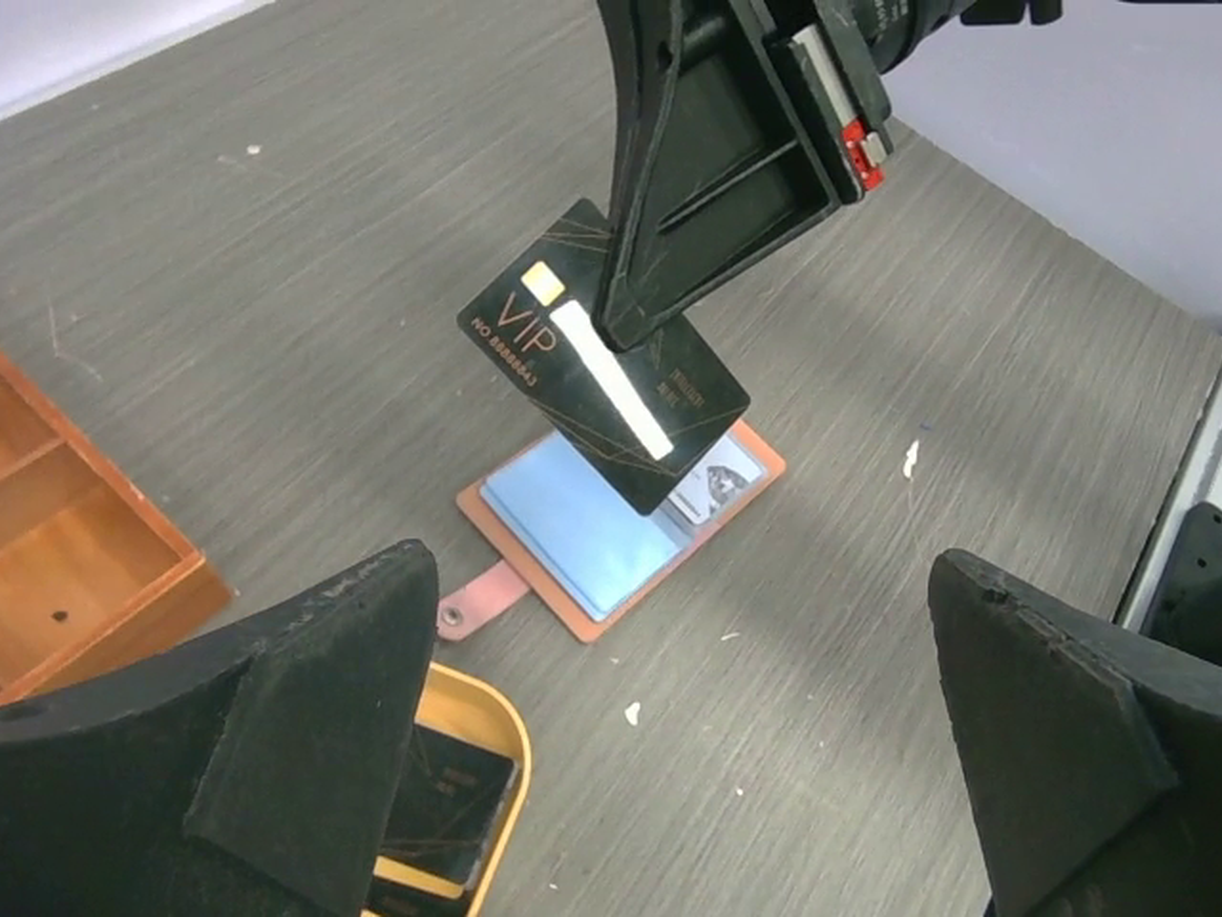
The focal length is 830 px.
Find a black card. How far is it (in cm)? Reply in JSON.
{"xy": [642, 405], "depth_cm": 25.2}
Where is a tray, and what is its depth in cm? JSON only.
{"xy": [50, 583], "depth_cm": 36.9}
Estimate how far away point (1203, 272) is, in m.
0.65
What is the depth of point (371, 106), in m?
0.56
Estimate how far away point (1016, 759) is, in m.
0.11
